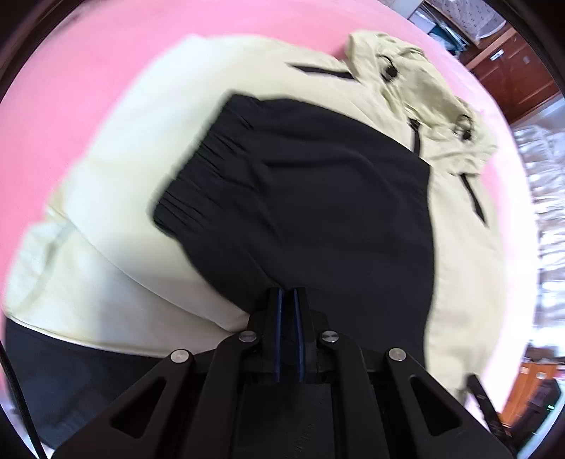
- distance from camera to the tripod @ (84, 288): Not in frame.
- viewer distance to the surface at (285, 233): 11.1 cm.
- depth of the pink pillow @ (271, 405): Not in frame.
